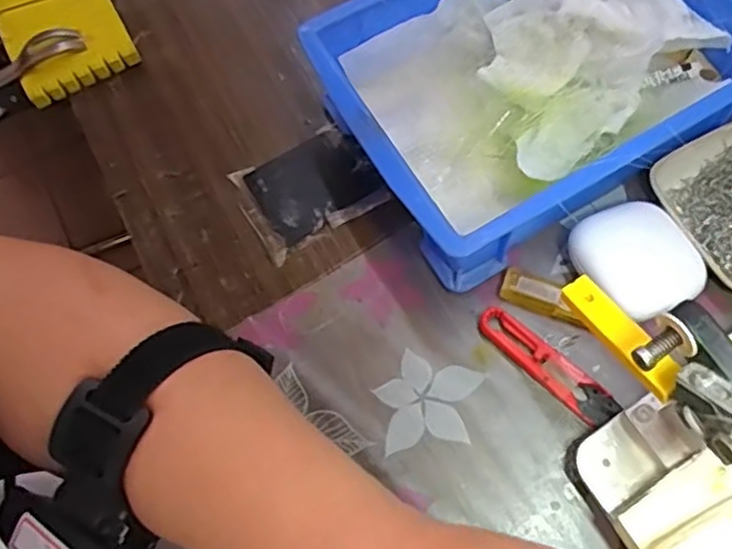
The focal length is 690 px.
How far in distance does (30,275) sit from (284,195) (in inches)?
6.83

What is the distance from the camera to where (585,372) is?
1.276 feet

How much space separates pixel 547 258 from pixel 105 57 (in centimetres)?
34.0

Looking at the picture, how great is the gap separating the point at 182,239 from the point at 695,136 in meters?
0.330

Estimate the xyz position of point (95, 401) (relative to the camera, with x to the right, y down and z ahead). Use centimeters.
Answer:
(-10.2, 4.7, 27.1)

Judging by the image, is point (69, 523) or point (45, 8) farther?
point (45, 8)

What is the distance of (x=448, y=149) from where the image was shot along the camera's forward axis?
422 mm

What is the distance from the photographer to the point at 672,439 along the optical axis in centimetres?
33.9

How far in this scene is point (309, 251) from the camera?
431 millimetres

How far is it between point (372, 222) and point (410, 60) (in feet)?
0.362

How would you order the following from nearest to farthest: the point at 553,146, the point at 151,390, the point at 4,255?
the point at 151,390
the point at 4,255
the point at 553,146

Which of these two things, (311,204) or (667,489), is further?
(311,204)

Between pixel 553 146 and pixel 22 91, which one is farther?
pixel 22 91

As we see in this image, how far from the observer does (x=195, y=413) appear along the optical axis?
26.6 cm

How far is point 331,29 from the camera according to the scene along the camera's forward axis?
41.0 cm

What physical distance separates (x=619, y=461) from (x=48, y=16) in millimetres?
498

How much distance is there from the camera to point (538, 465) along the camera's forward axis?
37.4 cm

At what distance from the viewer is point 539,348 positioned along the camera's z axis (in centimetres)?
38.7

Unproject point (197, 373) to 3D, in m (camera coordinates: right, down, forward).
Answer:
(-0.065, 0.038, 0.277)

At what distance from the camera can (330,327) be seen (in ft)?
1.351

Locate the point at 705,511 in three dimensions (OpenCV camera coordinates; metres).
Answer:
(0.164, 0.113, 0.331)

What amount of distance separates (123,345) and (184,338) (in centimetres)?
2.3

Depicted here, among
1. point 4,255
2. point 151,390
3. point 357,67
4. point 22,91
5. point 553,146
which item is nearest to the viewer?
point 151,390
